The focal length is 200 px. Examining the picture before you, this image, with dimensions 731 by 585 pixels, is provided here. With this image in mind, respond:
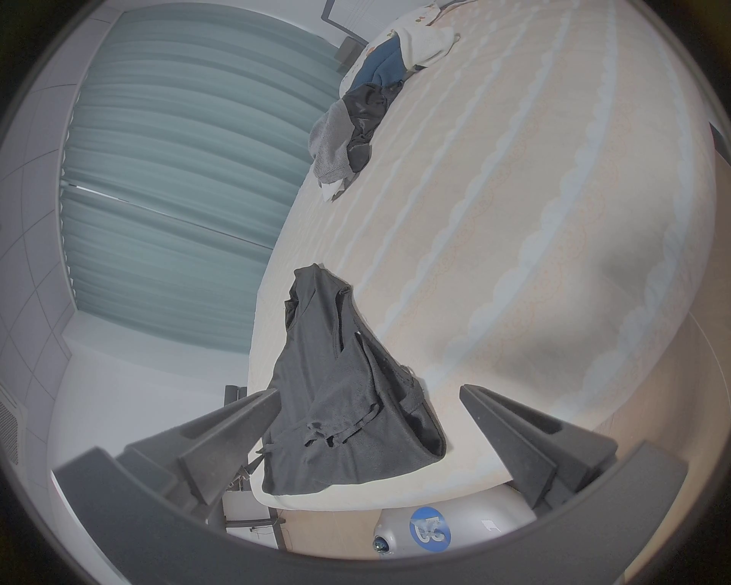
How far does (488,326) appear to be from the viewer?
118 mm

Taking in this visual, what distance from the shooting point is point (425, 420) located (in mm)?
131

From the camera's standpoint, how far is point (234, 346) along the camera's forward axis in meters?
2.287

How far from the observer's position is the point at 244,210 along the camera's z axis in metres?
1.381

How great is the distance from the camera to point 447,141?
7.26 inches

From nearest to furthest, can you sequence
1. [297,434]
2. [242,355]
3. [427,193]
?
[427,193]
[297,434]
[242,355]

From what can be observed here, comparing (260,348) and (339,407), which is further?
(260,348)

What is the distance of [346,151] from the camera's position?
0.340 m

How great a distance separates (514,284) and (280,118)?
1714 millimetres

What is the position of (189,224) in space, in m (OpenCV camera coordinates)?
(-1.475, -0.573, 1.258)

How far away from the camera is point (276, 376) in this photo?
1.518 feet

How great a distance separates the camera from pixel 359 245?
0.291m

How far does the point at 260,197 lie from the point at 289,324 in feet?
4.562

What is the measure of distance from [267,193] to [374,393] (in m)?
1.671

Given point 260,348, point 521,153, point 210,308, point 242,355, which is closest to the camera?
point 521,153

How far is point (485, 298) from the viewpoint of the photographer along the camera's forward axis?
0.408 feet

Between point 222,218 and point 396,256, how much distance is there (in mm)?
1753

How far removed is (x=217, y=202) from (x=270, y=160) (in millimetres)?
541

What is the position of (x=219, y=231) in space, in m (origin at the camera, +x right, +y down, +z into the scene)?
(-1.236, -0.523, 1.402)

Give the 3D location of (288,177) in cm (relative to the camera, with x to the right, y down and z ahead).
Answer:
(-59.9, -89.5, 134.3)

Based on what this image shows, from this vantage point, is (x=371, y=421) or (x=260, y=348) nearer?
(x=371, y=421)

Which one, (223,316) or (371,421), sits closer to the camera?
(371,421)

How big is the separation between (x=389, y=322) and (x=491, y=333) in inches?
4.08
